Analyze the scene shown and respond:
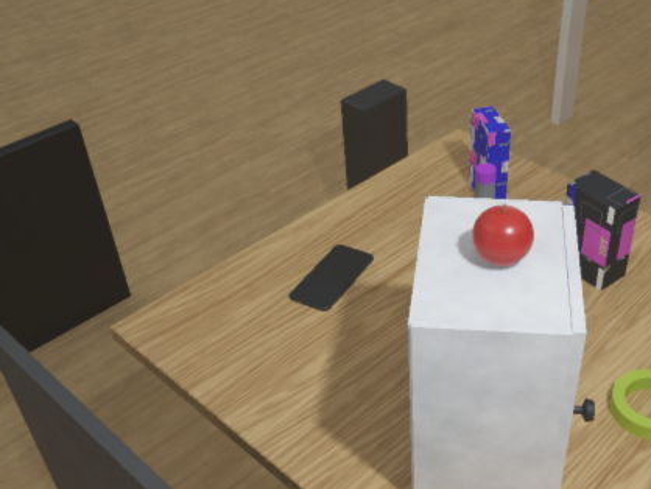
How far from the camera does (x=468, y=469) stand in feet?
3.18

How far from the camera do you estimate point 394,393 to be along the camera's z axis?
1173mm

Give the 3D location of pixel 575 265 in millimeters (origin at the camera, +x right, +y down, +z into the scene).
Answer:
(276, 23, 901)

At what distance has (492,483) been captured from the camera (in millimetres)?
979

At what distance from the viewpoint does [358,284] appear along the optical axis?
1.37 m

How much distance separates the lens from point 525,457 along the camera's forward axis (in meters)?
0.94

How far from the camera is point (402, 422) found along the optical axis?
1129mm

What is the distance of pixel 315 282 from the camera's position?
4.487 ft

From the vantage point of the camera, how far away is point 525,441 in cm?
92.4

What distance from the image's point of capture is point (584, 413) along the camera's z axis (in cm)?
91.6
